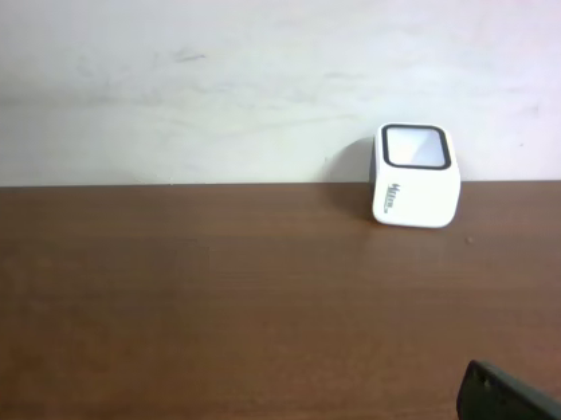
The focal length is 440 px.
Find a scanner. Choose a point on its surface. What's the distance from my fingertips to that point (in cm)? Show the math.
Where the fingertips would meet: pixel (213, 396), depth ≈ 9.5 cm
Scanner: pixel (415, 177), depth ≈ 48.6 cm
Ahead = object depth - fingertip depth = 48.6 - 9.5 = 39.1 cm
Right of the fingertips ≈ 22.2 cm
Down from the fingertips ≈ -10.6 cm
Distance = √(ahead² + right² + down²) = √(39.1² + 22.2² + (-10.6)²) = 46.2 cm
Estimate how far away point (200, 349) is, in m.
0.35
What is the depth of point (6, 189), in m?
0.63
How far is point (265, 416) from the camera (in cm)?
29.1
